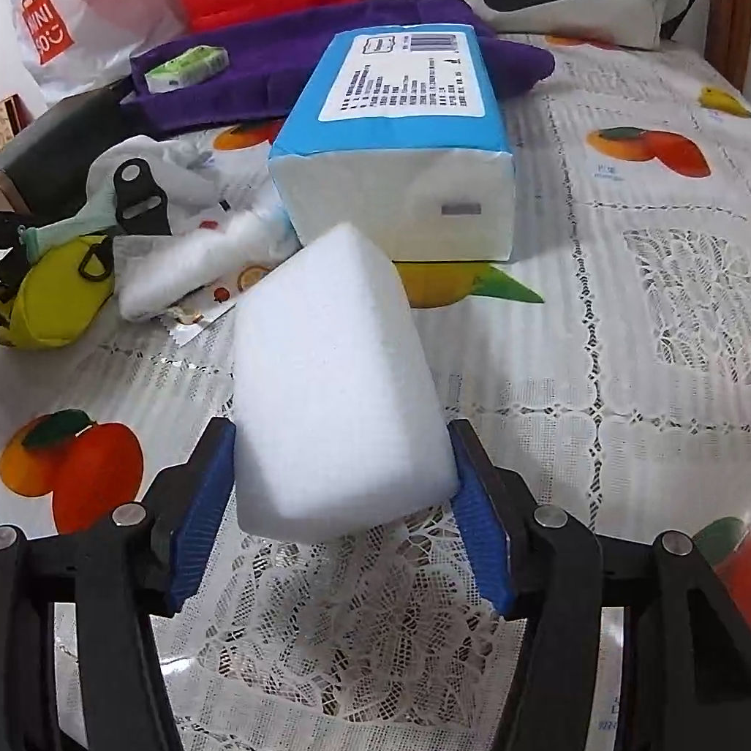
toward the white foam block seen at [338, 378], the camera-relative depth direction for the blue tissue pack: closer
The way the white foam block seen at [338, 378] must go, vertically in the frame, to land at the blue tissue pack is up.
